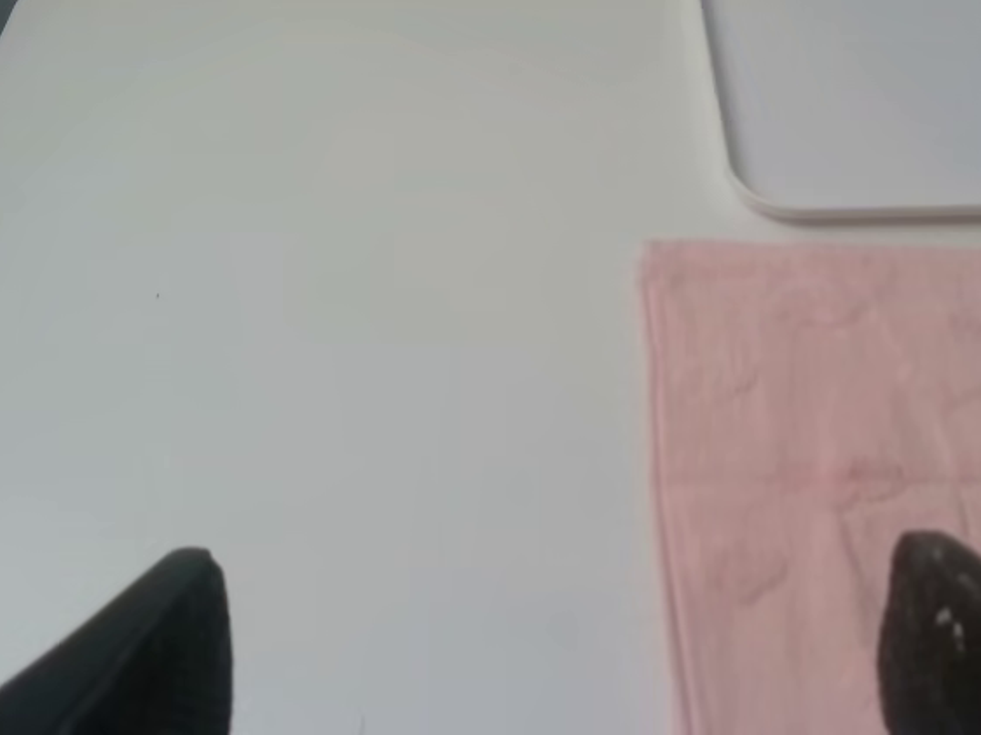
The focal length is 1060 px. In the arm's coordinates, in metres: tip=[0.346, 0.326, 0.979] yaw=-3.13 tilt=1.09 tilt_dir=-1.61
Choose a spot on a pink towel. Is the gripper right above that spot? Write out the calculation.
Pink towel: pixel (852, 398)
Spot straight below the gripper: below the picture
Offset right in the picture ≈ 0.157 m
Offset up in the picture ≈ 0.197 m
Picture right, in the arm's axes = (cos(yaw), sin(yaw)) = (cos(-3.13), sin(-3.13)) = (-1.000, -0.012)
Picture up, in the arm's axes = (-sin(yaw), cos(yaw)) = (0.012, -1.000)
Move = offset right * picture right + offset up * picture up = 0.157 * (-1.000, -0.012) + 0.197 * (0.012, -1.000) = (-0.155, -0.199) m
Target = tip + move = (0.346, 0.326) + (-0.155, -0.199) = (0.191, 0.127) m
Distance to move = sqrt((-0.155)^2 + (-0.199)^2) = 0.252 m
Lined up (within 0.02 m)? 0.252 >= 0.02, so no
